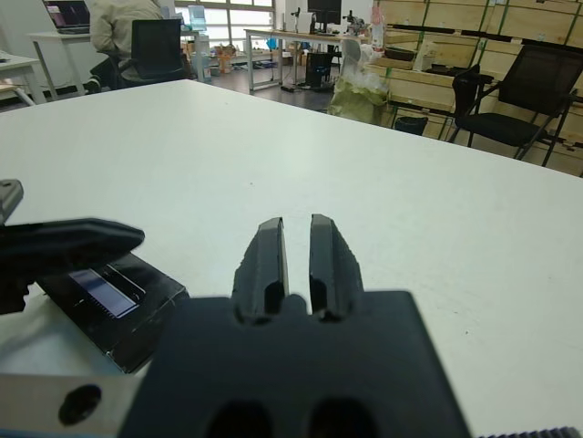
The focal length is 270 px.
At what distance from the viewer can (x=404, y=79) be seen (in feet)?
7.225

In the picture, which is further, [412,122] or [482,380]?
[412,122]

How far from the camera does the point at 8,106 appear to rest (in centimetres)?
263.4

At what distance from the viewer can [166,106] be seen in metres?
0.664

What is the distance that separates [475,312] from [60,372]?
0.974ft

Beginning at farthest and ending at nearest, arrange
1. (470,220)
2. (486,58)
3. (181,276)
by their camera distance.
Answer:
(486,58), (470,220), (181,276)

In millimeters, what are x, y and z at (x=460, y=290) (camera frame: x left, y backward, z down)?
(-140, -238, 50)

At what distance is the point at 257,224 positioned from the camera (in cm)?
29.7

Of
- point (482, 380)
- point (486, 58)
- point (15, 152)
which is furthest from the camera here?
point (486, 58)

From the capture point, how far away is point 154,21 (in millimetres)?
1626

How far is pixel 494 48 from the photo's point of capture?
1942 mm

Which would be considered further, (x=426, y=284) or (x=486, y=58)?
(x=486, y=58)

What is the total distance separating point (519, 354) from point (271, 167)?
356 millimetres

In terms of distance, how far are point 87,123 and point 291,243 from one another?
53.9 centimetres

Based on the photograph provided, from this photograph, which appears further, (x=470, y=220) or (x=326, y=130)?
(x=326, y=130)

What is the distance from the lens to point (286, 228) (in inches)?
11.56

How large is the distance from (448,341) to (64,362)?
26.1 centimetres

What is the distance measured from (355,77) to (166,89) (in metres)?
1.883

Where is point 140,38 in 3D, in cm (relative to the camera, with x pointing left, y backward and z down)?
(97.4, -161.6, -118.5)

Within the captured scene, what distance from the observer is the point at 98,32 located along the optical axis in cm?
164.7

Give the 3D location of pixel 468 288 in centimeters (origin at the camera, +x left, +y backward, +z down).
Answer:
(-14.8, -23.9, 4.8)

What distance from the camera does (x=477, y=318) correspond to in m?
0.214

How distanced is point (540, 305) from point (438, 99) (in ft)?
7.740
